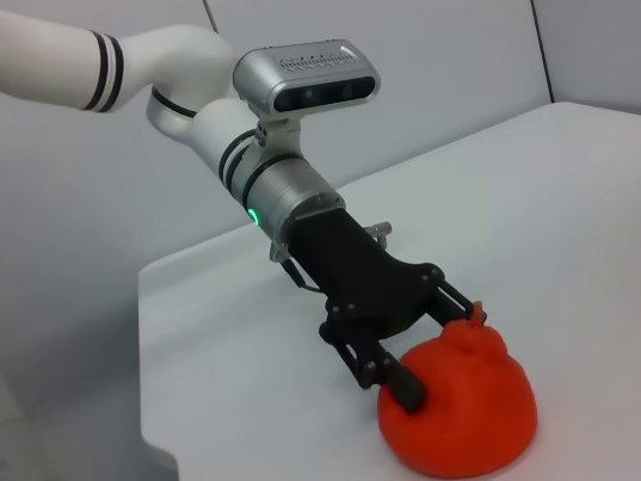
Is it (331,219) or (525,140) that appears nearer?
(331,219)

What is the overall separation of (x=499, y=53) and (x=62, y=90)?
23.73 inches

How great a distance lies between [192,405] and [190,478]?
86 millimetres

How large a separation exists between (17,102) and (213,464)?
1.699 ft

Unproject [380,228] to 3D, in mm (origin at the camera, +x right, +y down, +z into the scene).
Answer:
(61, -12, 730)

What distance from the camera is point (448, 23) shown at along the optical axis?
903 millimetres

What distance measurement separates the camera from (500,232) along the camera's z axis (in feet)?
2.105

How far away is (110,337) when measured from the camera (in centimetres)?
90.8

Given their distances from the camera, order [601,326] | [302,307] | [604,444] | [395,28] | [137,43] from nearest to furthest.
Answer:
1. [604,444]
2. [601,326]
3. [137,43]
4. [302,307]
5. [395,28]

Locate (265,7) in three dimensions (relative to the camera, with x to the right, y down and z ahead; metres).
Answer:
(-0.063, -0.270, 0.839)

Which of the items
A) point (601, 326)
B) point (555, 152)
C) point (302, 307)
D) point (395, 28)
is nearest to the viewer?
point (601, 326)

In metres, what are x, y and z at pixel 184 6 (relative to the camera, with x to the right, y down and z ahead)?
(-0.153, -0.263, 0.817)

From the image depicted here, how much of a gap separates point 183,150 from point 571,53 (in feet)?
1.620

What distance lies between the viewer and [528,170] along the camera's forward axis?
0.760 m

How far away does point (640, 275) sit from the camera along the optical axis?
0.504 metres

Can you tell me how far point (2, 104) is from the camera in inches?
31.39

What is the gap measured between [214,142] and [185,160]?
336 mm

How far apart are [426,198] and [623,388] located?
1.308ft

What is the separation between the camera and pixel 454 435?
37.2 centimetres

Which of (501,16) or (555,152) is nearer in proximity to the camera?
(555,152)

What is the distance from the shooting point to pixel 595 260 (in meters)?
0.542

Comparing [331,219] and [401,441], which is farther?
[331,219]

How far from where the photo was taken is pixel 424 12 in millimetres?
891
